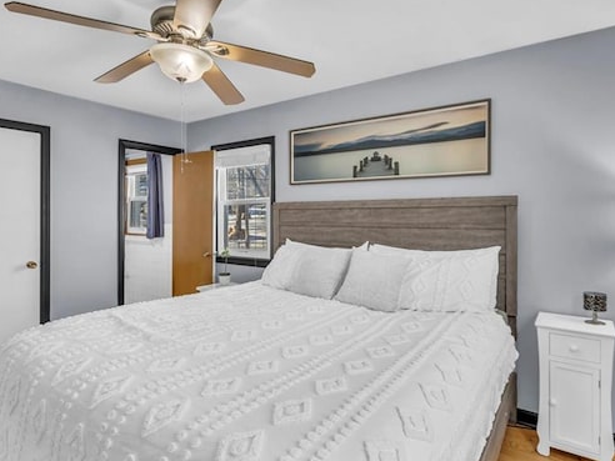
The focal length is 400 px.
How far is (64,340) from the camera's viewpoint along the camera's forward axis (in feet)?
5.99

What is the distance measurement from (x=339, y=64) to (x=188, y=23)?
1.43 meters

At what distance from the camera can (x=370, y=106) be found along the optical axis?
3306 mm

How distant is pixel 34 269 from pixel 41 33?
2031 millimetres

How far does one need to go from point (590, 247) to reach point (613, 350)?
0.61 m

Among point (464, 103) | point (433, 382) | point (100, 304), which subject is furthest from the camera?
point (100, 304)

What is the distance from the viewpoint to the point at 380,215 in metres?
3.19

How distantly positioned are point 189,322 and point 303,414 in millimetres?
1137

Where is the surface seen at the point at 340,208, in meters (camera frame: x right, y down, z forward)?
(0.29, -0.20, 3.43)

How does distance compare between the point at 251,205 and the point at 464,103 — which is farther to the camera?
the point at 251,205

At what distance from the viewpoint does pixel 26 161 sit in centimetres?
347

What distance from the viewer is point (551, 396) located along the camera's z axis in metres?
2.26

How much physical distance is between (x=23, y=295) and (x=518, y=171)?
407 centimetres

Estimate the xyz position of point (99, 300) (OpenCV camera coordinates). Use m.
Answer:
(-2.03, 0.68, 3.97)

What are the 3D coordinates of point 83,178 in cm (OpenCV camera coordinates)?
(-213, -50, 383)

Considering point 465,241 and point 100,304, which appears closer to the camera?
point 465,241

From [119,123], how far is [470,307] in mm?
3721

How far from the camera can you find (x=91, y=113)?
152 inches

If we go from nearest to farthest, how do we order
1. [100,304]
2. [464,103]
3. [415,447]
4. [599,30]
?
1. [415,447]
2. [599,30]
3. [464,103]
4. [100,304]

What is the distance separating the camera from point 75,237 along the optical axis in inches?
149

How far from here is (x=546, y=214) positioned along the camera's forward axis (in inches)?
99.6

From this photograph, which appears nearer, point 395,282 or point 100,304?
point 395,282

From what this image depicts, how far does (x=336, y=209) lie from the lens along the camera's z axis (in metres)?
3.46
